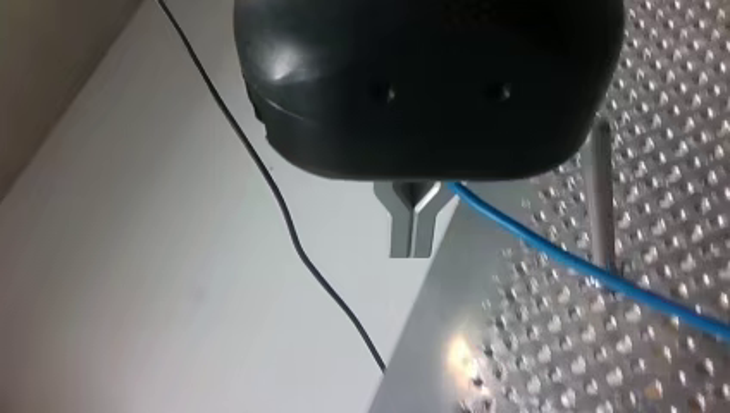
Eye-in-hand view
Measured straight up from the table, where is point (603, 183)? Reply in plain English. Its height is 11.6 cm.
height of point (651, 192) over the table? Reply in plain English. Its height is 0.0 cm.
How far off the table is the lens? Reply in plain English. The camera is at 32.9 cm.
